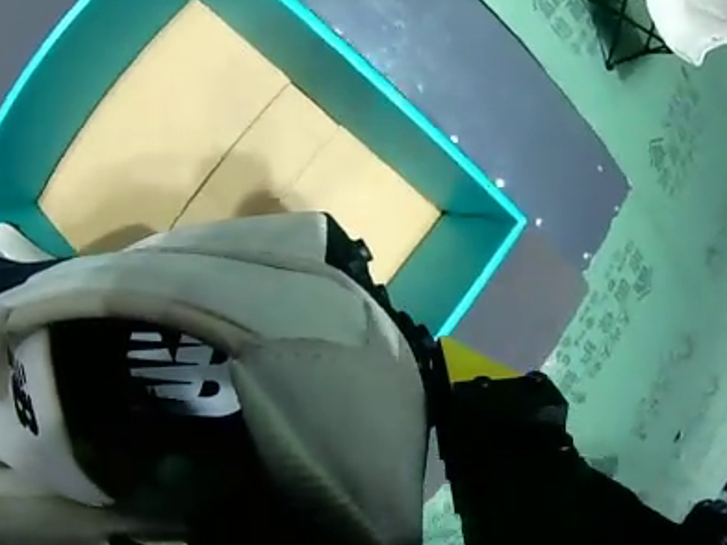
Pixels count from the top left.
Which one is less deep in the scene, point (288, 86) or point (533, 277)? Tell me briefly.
Point (288, 86) is closer to the camera.
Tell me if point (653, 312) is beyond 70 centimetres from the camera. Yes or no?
yes
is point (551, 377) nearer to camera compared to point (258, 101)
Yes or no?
no
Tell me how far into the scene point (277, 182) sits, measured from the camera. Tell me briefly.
36.3 centimetres or so.
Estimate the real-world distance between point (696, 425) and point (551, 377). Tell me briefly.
Close to 213.1 centimetres.
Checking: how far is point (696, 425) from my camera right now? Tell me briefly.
Around 216.8 centimetres.
